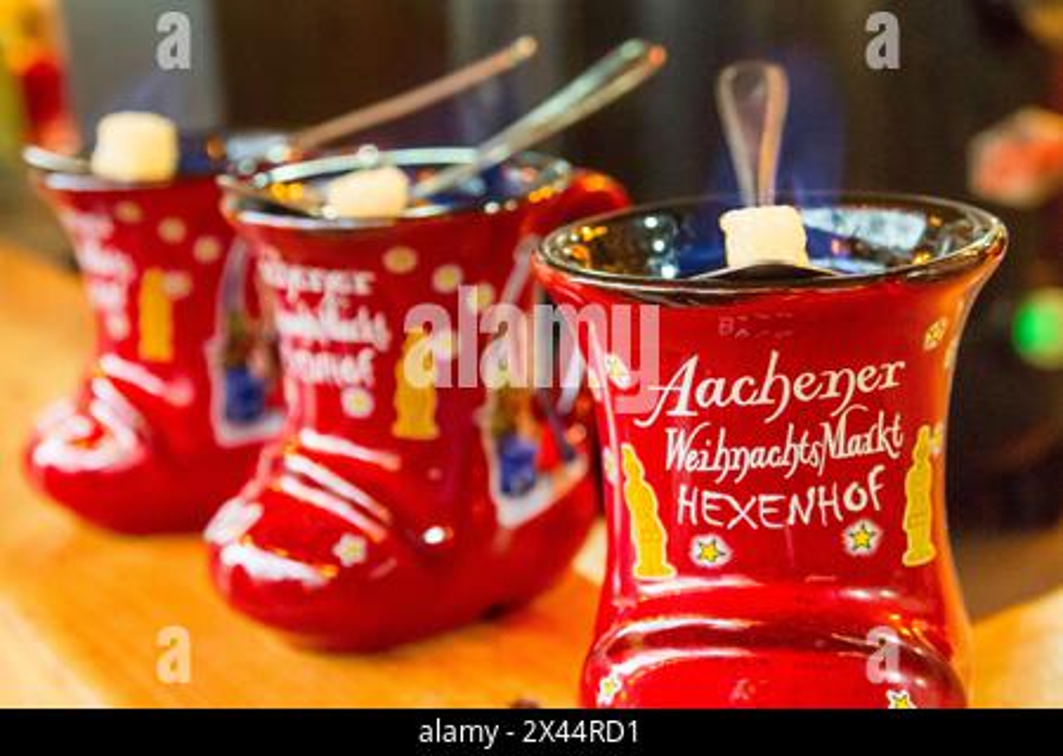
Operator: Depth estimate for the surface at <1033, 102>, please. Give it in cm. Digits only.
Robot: 54.6
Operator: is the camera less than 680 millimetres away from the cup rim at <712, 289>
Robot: yes
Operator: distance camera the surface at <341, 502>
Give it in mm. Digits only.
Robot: 509
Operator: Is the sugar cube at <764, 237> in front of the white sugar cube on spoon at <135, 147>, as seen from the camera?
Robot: yes
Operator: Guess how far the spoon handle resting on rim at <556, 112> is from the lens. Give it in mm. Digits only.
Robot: 526
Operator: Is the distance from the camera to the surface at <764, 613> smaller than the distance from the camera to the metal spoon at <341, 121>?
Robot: yes
